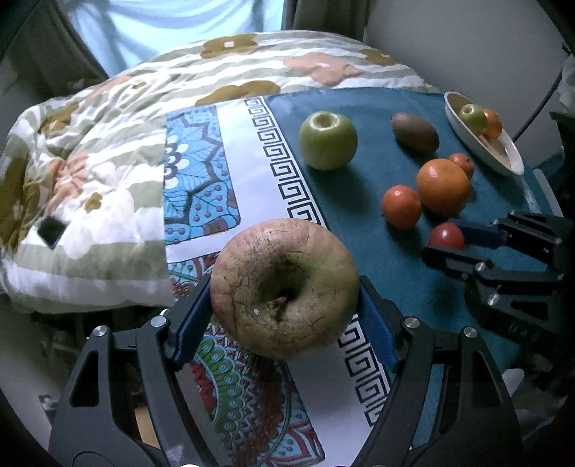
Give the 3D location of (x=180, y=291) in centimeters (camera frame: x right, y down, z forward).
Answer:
(-7.6, 5.2, 14.1)

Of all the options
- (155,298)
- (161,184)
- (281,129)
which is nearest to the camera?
(281,129)

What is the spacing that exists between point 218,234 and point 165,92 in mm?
711

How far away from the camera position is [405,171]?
20.8 centimetres

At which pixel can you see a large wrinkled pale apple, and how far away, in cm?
(283, 287), 8.8 cm

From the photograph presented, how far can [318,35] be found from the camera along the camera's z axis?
0.826 m

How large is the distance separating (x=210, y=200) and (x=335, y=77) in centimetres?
70.6

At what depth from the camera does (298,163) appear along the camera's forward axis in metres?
0.203

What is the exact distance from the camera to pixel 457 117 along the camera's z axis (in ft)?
0.740

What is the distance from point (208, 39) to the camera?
77.5cm

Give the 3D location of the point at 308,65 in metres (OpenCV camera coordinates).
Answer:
(0.083, -0.563, 0.660)

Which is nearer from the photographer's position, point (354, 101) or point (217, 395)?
point (217, 395)

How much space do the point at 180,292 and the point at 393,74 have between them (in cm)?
99.5

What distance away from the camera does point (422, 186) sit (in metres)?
0.170

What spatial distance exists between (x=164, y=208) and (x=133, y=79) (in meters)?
0.876

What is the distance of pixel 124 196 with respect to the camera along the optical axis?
389 mm

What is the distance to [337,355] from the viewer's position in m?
0.128

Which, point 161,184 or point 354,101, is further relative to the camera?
point 161,184
